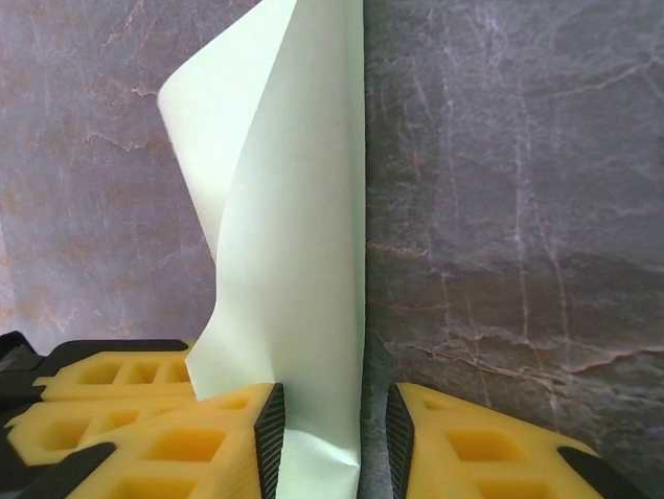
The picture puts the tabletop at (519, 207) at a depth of 6.8 cm.
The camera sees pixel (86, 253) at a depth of 24.2 cm.
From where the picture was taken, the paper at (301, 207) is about 8.8 cm away.
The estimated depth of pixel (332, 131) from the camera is 8.3 cm.
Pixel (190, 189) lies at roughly 13.6 cm from the camera.
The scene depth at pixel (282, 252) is 9.1 cm.
